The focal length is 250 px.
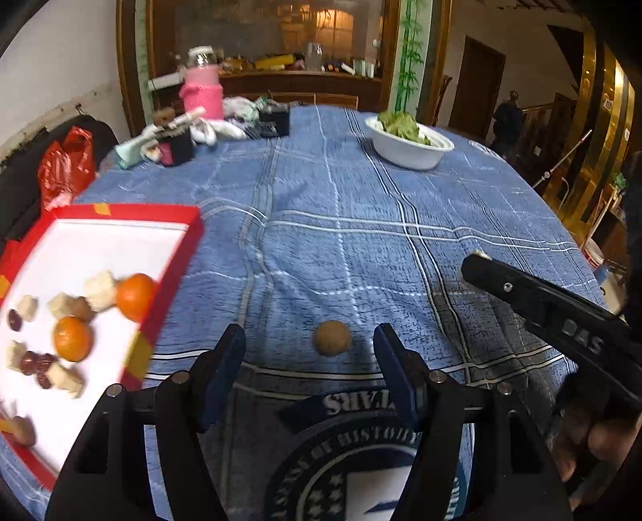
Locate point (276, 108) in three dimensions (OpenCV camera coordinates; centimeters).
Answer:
(-5.7, -27.0, 37.1)

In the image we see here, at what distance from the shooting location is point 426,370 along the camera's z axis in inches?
3.04

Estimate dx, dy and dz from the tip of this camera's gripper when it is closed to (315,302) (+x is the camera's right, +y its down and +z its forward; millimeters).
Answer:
(5, -8, 32)

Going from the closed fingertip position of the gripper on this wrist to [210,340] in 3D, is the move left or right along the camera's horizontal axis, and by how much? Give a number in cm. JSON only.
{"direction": "left", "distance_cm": 6.3}

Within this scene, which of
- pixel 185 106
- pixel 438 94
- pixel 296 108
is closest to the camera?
pixel 185 106

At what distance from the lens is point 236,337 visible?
0.338 ft

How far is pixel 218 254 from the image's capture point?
197mm

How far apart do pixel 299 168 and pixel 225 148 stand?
0.136m

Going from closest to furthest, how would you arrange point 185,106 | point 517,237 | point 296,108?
1. point 517,237
2. point 185,106
3. point 296,108

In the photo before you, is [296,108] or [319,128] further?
[296,108]

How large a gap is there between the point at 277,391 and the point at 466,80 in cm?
504.5

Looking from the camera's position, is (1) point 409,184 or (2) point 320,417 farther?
(1) point 409,184

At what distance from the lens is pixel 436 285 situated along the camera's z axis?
0.620 feet

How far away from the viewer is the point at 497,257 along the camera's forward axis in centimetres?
21.8

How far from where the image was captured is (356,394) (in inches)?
5.05

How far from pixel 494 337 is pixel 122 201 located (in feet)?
1.378

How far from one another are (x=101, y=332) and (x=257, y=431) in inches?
5.42

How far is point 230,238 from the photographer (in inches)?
8.08

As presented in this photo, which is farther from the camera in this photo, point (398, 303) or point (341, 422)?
point (398, 303)

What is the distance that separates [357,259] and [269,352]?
10.6cm

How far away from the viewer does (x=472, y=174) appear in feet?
1.211

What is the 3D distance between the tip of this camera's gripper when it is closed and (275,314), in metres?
0.039

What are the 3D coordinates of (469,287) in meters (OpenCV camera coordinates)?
(0.106, 0.016, 0.138)

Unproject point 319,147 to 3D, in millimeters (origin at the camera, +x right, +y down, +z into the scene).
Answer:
(17, -184, 365)

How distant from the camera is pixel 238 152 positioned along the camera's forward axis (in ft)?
1.083

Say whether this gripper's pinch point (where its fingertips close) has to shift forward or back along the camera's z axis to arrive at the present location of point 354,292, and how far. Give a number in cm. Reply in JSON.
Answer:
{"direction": "forward", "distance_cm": 4.8}

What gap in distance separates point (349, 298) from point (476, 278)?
0.295 ft
